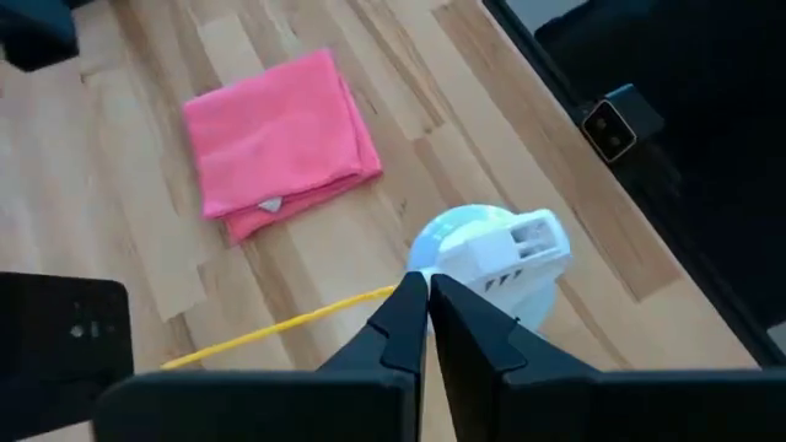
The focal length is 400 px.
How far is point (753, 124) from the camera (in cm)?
34.5
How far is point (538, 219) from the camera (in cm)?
13.0
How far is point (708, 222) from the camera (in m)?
0.325
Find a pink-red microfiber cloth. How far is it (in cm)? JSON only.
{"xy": [276, 140], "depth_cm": 37.4}
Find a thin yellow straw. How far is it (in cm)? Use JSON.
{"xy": [283, 325], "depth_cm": 32.9}
